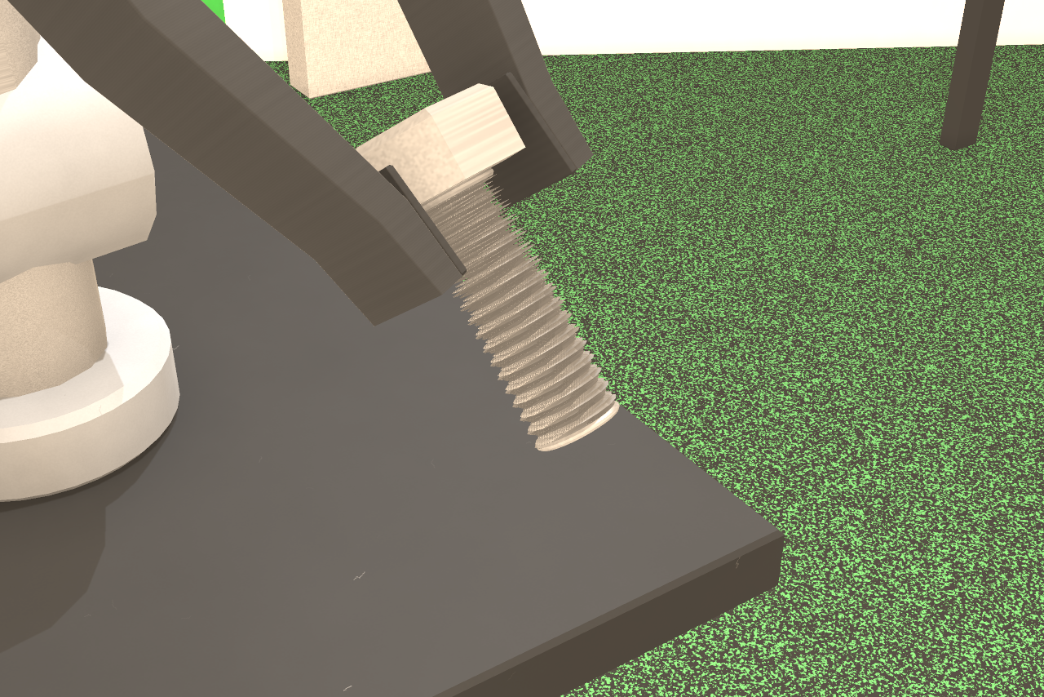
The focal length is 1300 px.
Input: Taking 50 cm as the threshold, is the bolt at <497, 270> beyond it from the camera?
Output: no
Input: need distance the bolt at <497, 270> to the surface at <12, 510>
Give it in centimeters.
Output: 32.9 cm
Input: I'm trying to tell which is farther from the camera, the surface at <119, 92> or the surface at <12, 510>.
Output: the surface at <12, 510>
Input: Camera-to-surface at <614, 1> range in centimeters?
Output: 351.5 cm
